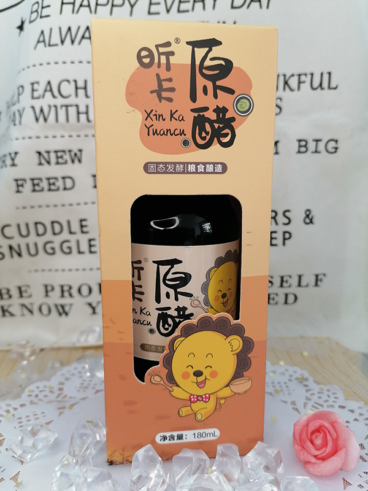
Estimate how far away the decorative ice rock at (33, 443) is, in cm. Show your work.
Opposite edges: (46, 425), (20, 460)
Actual size: about 2.0 cm
Apparent size = sqrt((46 - 20)^2 + (460 - 425)^2) = 44 px
Focal length: about 380 px
Distance = focal length * actual size / apparent size = 380 * 2.0 / 44 = 17.3 cm
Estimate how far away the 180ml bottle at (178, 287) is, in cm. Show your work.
Opposite edges: (143, 196), (143, 382)
Actual size: about 9.4 cm
Apparent size = 382 - 196 = 186 px
Distance = focal length * actual size / apparent size = 380 * 9.4 / 186 = 19.2 cm
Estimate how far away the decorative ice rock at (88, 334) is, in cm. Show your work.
Opposite edges: (75, 340), (101, 340)
Actual size: about 2.1 cm
Apparent size = 101 - 75 = 26 px
Distance = focal length * actual size / apparent size = 380 * 2.1 / 26 = 30.7 cm
